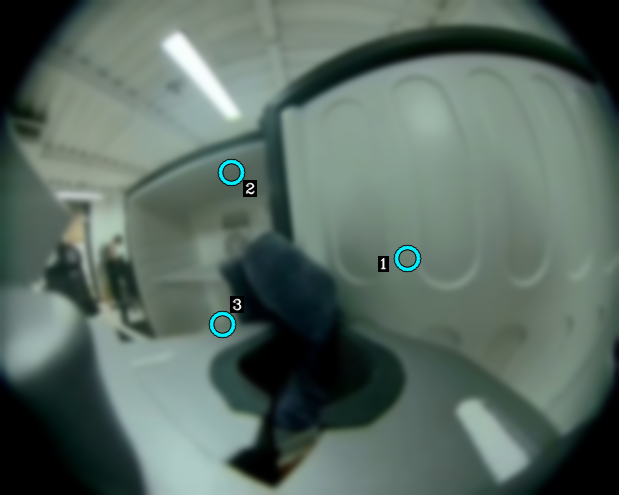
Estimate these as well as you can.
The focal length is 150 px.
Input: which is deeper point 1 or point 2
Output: point 2
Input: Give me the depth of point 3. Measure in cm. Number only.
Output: 41.1
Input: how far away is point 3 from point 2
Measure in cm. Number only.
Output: 46.6
